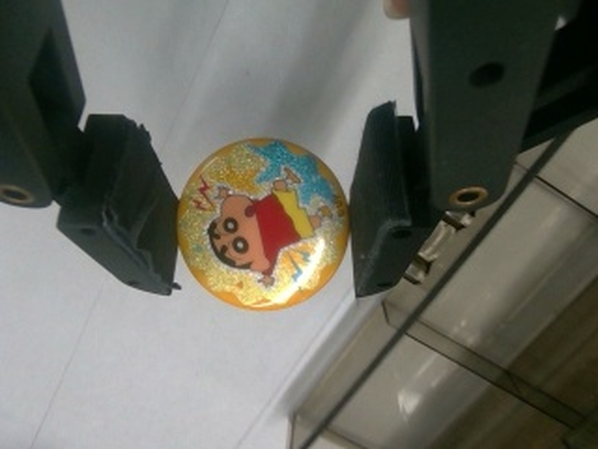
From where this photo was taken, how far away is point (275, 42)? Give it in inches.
5.3 inches.
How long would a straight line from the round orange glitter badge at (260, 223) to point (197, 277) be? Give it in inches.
0.9 inches.
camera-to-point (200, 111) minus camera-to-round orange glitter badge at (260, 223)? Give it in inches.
1.8 inches.
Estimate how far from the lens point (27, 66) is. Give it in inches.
2.3 inches.
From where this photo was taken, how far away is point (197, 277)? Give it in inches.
4.1 inches.
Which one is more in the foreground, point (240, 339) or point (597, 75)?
Point (597, 75).
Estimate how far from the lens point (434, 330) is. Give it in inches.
6.8 inches.
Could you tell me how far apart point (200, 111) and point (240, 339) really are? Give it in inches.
3.8 inches.
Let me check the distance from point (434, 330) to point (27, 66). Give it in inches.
6.5 inches.
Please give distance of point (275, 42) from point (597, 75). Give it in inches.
3.8 inches.
